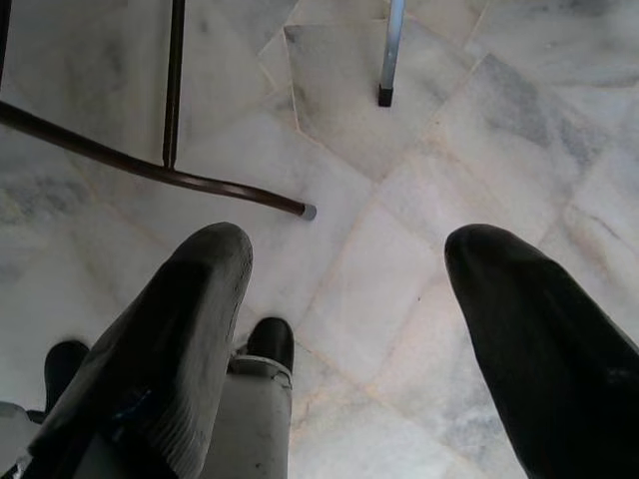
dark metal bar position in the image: (151, 170)
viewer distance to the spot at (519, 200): 27 inches
